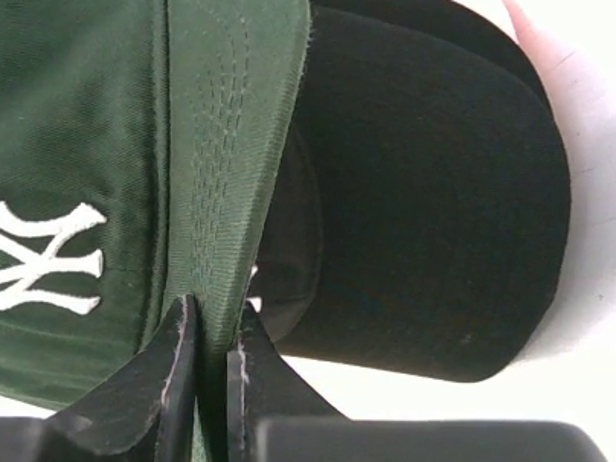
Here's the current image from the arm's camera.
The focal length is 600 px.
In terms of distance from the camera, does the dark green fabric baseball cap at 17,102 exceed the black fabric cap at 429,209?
no

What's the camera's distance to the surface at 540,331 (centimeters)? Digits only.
21.1

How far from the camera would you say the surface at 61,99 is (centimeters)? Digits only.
16.9

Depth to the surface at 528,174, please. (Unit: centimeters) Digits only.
20.2

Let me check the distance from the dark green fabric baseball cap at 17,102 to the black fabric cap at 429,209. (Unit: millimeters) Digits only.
132

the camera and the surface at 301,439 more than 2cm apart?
yes

